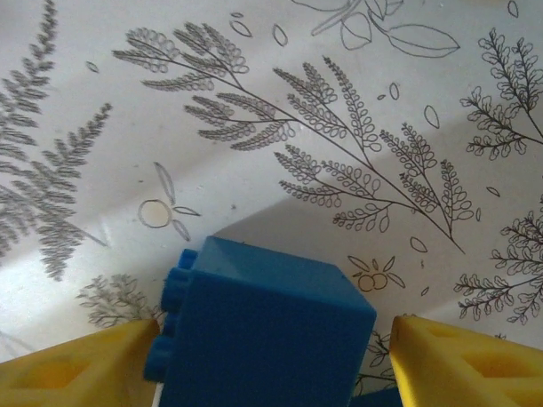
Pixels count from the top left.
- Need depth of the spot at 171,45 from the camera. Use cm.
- about 8.9 centimetres
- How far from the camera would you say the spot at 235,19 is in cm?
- about 9.0 centimetres
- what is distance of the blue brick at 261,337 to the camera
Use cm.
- about 7.1 centimetres
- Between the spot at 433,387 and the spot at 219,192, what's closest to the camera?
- the spot at 433,387
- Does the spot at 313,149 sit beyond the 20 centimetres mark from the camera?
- nope
